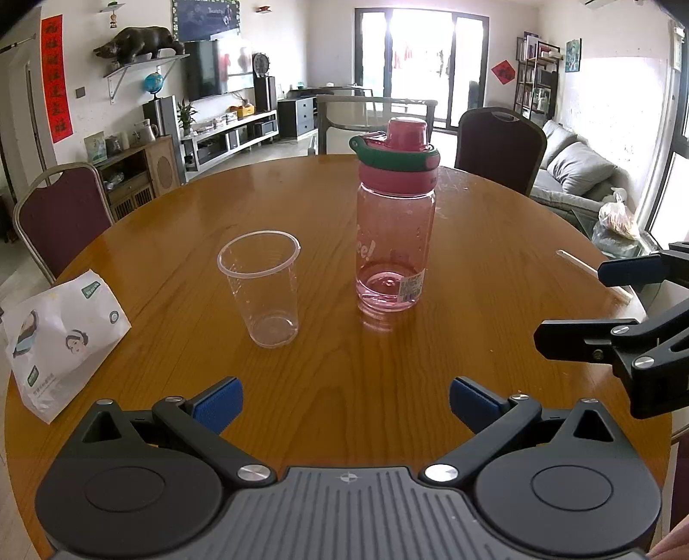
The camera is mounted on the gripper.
Find the distance between point (380,208) and the camera. Give it in meters. Answer in JSON. Answer: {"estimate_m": 0.247}
So how far away from us is point (517,129) in this picture? Give it in meters. Answer in JSON. Answer: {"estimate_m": 0.944}
Depth reading at the round wooden table at (495,241)? Give it in meters. Answer in JSON. Answer: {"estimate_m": 0.421}
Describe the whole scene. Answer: A round wooden table in a bright living area holds a clear plastic cup, a pink bottle with a green and pink lid, and a white printed bag. Dark gripper fingers with blue tips reach in from the bottom, and part of another gripper shows at the right. Behind the table are chairs, a grey sofa, shelves, a television and tall glass doors letting in daylight.
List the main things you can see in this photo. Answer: Table, bottle, clear cup, paper bag, chairs, sofa, shelves, television, gripper
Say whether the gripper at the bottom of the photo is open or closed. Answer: The gripper is open, with a wide gap between its two blue-tipped fingers.
